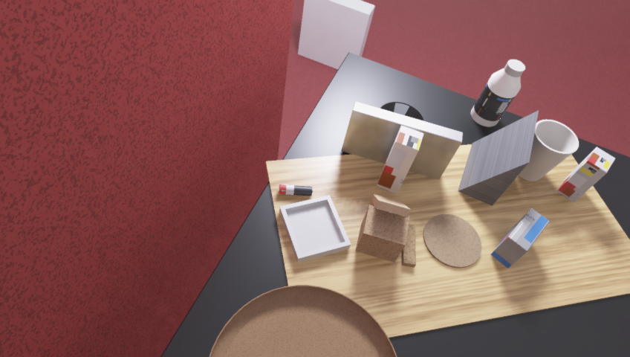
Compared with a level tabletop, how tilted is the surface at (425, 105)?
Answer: around 0 deg
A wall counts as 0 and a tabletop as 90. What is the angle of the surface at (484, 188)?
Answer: around 0 deg
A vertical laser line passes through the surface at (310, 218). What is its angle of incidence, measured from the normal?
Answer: around 0 deg
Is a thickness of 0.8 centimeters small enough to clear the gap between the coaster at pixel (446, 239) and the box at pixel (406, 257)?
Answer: yep
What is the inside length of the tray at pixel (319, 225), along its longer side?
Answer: around 7.3 centimeters
